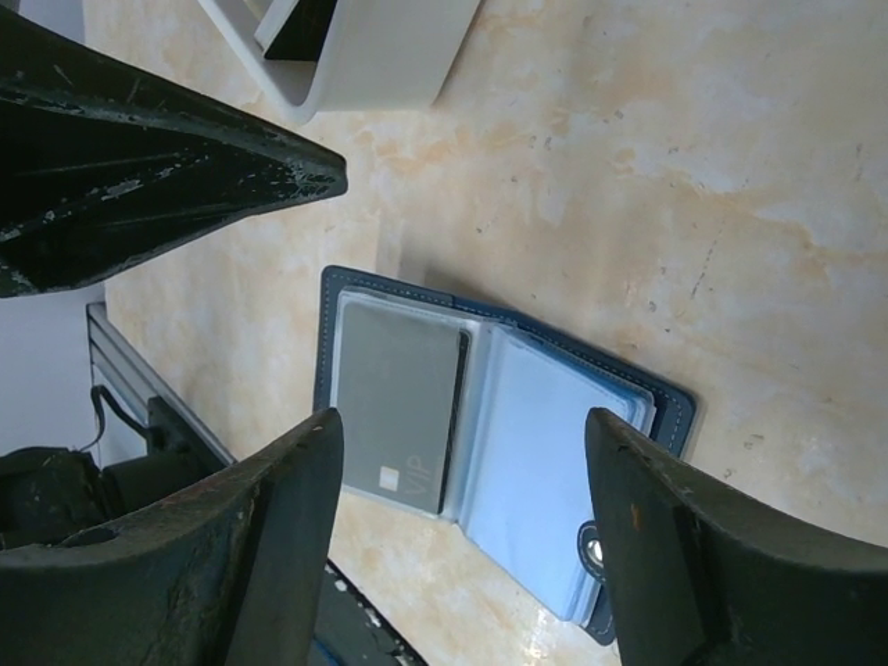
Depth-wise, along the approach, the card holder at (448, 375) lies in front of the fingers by 6 centimeters.
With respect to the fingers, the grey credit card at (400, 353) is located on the left.
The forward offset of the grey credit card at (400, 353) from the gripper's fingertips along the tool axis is 7 centimeters.
